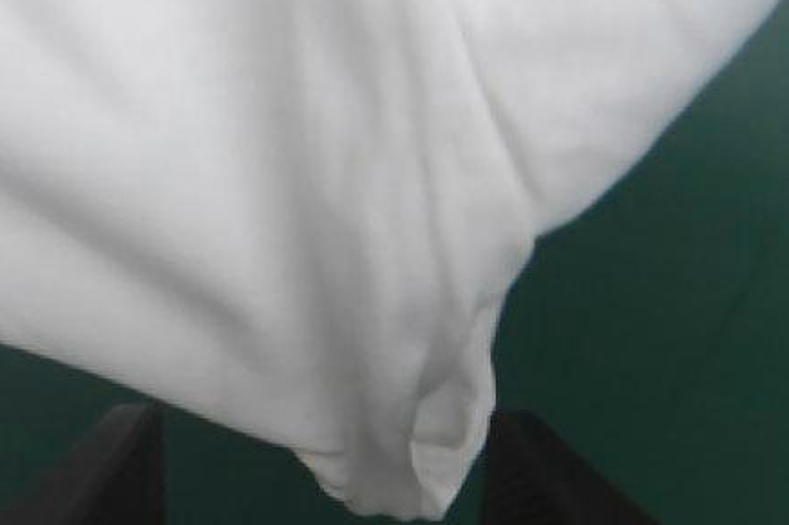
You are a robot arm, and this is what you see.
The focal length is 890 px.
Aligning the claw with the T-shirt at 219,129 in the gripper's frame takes 1.6 cm left and 3.9 cm up.
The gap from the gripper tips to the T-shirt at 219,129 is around 5.5 cm.
